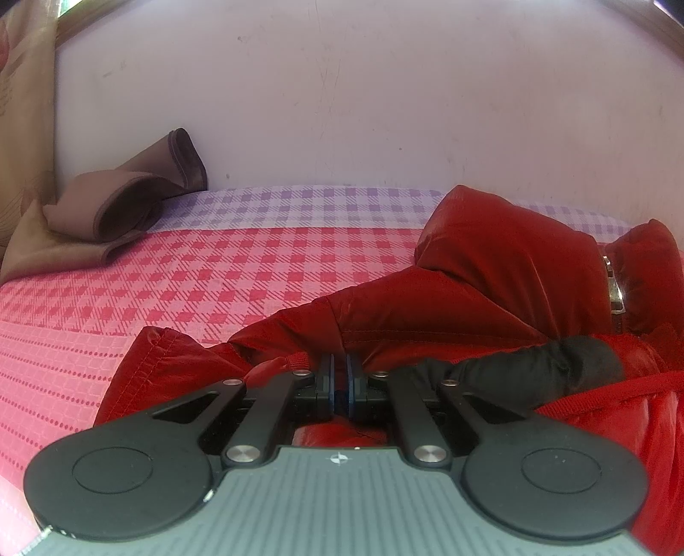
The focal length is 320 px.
- 3D dist the folded brown cloth at x=120, y=205 to the red padded jacket at x=492, y=274: 354 millimetres
- the red padded jacket at x=492, y=274 distance from viewpoint: 166 millimetres
- the folded brown cloth at x=120, y=205 depth value: 275 millimetres
- camera-to-point at x=592, y=318 distance: 142 millimetres
- measured distance the point at x=572, y=244 to the point at x=592, y=318: 47 millimetres
- the point at x=445, y=489 vs the point at x=81, y=348 farther: the point at x=81, y=348
